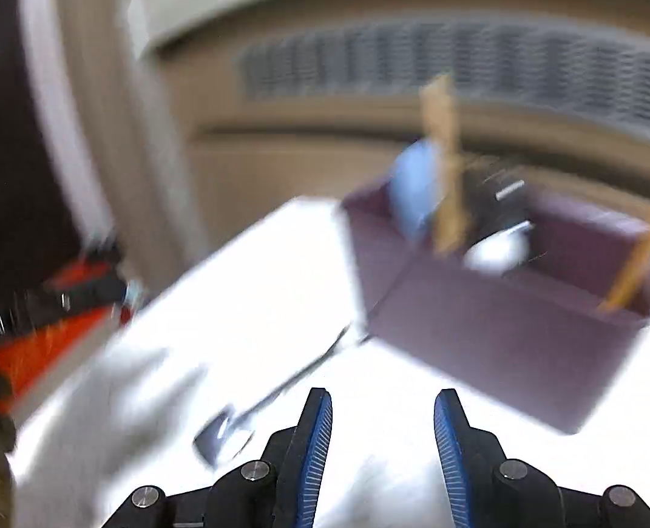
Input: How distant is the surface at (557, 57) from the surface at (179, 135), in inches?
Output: 22.3
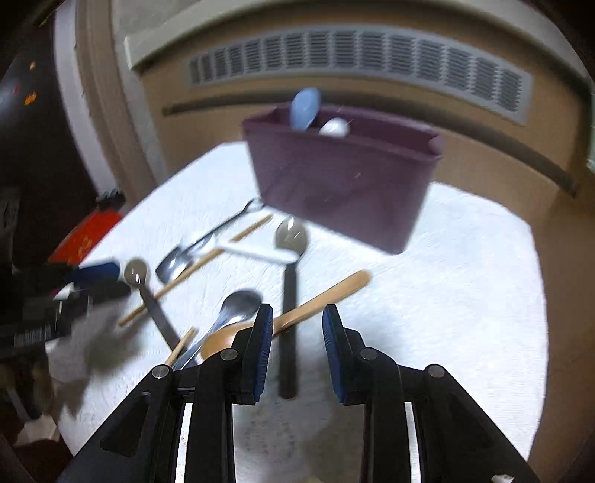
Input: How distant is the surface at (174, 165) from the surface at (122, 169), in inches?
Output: 6.4
